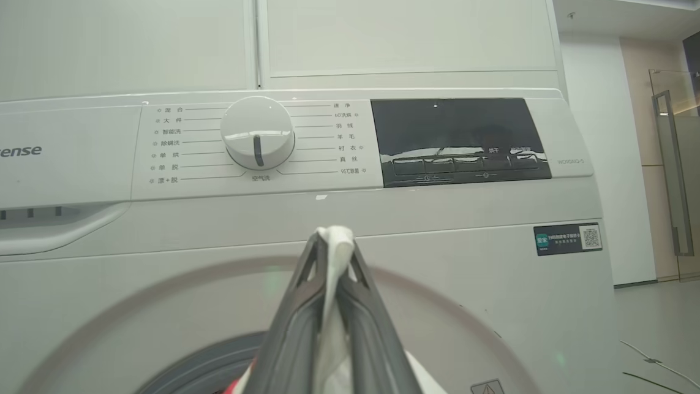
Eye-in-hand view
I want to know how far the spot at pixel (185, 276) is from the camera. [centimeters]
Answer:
Somewhere near 21.4 cm.
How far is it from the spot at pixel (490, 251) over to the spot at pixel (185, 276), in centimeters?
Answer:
Approximately 24.3 cm.
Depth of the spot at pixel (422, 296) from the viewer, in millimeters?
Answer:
Estimated at 241 mm.
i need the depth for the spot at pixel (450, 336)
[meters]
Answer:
0.242 m from the camera.
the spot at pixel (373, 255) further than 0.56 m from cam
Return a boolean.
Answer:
false
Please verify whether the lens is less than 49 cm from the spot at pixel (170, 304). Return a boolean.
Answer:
true
